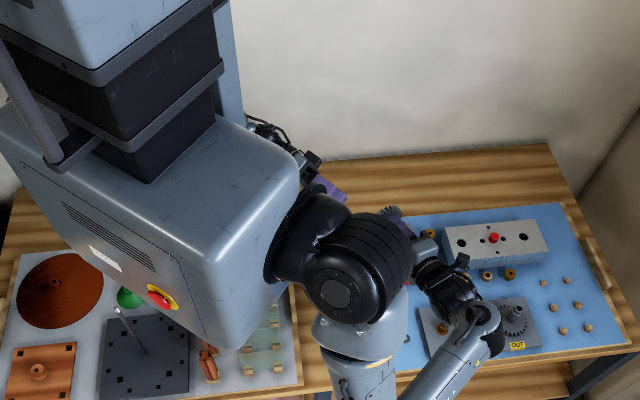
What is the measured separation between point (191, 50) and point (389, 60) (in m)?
0.90

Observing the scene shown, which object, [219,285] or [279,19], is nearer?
[219,285]

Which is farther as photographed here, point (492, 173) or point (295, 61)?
point (492, 173)

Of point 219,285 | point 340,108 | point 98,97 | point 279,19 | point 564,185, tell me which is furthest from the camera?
point 564,185

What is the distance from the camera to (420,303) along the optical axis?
1296mm

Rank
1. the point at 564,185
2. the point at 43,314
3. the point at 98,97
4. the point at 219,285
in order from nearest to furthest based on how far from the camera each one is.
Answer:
1. the point at 98,97
2. the point at 219,285
3. the point at 43,314
4. the point at 564,185

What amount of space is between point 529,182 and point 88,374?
1243 millimetres

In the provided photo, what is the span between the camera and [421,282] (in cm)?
100.1

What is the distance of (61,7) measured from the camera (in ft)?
1.09

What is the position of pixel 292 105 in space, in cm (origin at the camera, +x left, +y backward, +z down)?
(7.0, -137.6, -24.2)

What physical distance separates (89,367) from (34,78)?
0.90m

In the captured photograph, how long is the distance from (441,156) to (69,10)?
135.7cm

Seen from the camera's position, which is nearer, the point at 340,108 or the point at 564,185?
the point at 340,108

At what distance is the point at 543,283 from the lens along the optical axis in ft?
4.34

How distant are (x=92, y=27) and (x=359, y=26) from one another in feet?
3.05

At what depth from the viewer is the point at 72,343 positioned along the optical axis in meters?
1.21

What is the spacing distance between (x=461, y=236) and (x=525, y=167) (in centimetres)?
38.1

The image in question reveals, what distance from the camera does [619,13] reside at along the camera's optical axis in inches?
50.16

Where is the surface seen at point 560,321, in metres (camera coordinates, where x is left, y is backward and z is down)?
(-0.572, -1.278, 0.289)

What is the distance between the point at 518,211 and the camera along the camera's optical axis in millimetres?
1463

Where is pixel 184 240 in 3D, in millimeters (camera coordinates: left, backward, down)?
(124, -490, 37)

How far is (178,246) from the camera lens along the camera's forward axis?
1.619 ft

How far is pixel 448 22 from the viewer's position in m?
1.23
